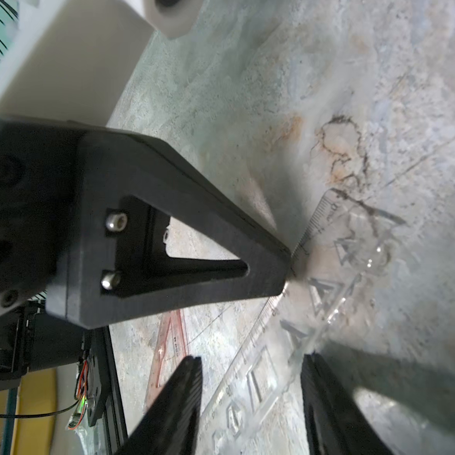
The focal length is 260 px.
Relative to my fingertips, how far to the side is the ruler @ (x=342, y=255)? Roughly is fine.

33 millimeters to the right

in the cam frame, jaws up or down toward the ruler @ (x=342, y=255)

up

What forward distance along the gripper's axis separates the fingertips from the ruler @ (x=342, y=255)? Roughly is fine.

14 millimeters

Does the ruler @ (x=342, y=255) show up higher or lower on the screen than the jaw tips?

higher

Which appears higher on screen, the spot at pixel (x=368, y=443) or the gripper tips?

the gripper tips

